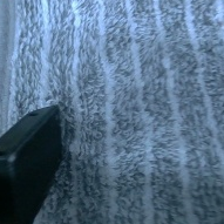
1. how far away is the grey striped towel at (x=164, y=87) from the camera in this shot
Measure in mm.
I'd estimate 100 mm.
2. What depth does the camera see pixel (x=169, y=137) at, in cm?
About 9.1 cm.
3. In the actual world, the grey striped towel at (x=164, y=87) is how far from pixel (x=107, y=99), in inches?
About 0.9 in apart.
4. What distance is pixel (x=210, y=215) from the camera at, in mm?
Roughly 74 mm from the viewpoint.
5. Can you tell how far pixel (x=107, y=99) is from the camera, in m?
0.102 m from the camera.
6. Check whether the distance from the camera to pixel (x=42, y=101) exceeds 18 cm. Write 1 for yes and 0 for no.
0
